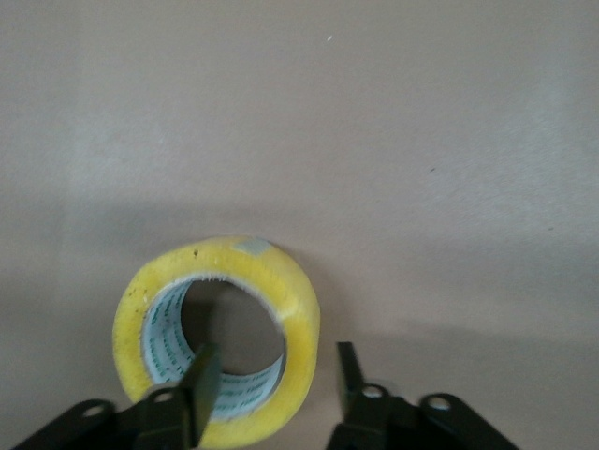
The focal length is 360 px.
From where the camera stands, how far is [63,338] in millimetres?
246

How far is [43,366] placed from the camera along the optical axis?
0.814ft

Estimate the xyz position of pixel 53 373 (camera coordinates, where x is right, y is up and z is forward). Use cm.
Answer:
(-17.1, -10.1, 24.8)

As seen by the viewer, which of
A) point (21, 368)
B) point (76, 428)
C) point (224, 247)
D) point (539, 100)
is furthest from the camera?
point (21, 368)

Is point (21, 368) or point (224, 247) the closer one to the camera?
point (224, 247)

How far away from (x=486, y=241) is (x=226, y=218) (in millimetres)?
160

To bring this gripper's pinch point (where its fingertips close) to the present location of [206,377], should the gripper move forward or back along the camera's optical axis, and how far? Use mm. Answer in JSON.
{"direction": "back", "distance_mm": 30}

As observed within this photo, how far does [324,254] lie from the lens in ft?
0.742

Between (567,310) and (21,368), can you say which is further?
(21,368)

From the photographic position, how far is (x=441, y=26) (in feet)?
0.699

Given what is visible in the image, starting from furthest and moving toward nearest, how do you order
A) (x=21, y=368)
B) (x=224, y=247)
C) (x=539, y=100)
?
(x=21, y=368)
(x=539, y=100)
(x=224, y=247)

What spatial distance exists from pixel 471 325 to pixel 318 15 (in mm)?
211

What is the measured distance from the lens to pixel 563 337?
0.214 meters

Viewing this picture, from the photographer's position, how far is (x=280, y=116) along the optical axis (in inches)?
8.85

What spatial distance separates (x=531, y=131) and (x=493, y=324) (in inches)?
4.60

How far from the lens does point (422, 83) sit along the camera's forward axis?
21.6 centimetres

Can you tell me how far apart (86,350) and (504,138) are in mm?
301

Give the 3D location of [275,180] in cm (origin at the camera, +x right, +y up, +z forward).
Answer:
(-1.6, 2.9, 22.7)

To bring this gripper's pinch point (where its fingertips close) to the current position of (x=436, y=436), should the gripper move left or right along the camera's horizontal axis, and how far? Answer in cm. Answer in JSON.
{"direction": "right", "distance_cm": 4.7}

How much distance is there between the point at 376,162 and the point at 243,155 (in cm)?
8.3

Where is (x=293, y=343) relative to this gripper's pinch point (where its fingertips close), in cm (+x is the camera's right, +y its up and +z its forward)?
(0.7, 0.4, 0.8)

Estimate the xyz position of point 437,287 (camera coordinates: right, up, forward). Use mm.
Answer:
(83, -37, 220)

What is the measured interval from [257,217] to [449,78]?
143 millimetres

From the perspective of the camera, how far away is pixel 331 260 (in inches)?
8.89

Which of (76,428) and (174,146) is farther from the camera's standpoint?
(174,146)

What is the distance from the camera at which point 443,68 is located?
0.702 ft

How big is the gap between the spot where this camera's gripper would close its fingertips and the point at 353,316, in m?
0.076
